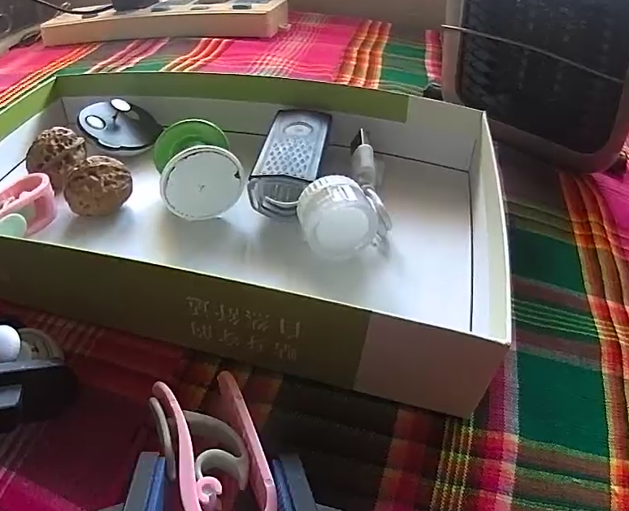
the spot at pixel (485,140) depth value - 21 cm
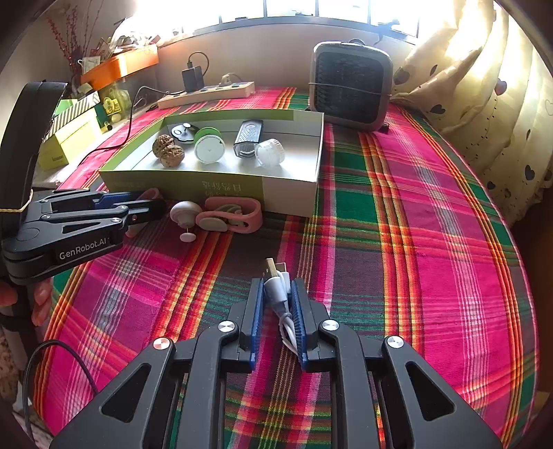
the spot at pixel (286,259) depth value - 14 cm
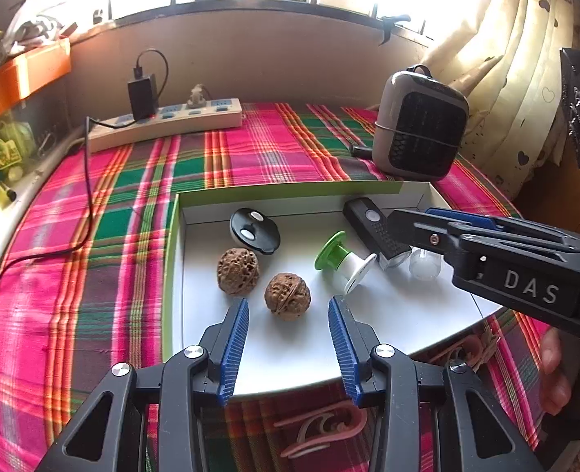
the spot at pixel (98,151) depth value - 29 cm
